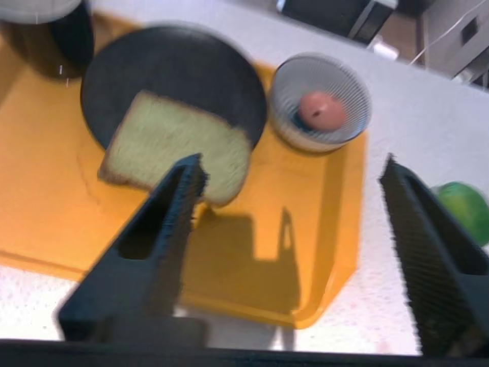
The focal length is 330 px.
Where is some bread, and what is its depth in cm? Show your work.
Location: (168, 130)
Edge pixels: (116, 133), (246, 174)
Span in pixels = √((246 - 116)² + (174 - 133)²) = 136 px
Actual span ≈ 13.2 cm
Depth = focal length × actual span / span in pixels = 330 × 13.2 / 136 = 32.0 cm
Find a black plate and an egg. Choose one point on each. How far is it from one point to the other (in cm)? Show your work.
Black plate: at (170, 60), depth ≈ 37.9 cm
Egg: at (322, 112), depth ≈ 37.4 cm
Difference in the image plane ≈ 18.6 cm
Depth difference = 37.9 - 37.4 = 0.5 cm
Total distance = √(difference in the image plane² + depth difference²) = √(18.6² + 0.5²) = 18.6 cm
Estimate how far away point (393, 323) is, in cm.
35.0
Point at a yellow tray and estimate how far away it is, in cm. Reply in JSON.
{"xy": [29, 215], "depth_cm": 29.9}
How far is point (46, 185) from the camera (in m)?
0.312
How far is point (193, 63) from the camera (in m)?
0.384
